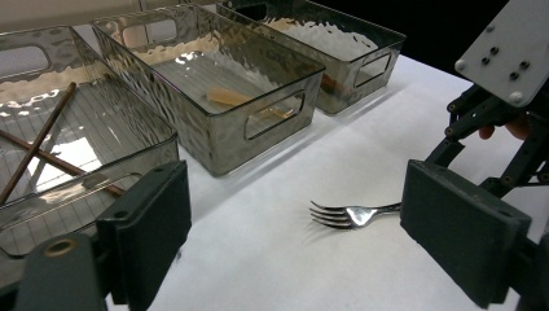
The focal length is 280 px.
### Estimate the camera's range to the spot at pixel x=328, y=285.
approximately 20.9 centimetres

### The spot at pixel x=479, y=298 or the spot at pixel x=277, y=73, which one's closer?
the spot at pixel x=479, y=298

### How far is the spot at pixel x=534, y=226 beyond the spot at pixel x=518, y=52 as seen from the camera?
approximately 9.4 centimetres

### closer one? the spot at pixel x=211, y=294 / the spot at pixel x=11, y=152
the spot at pixel x=211, y=294

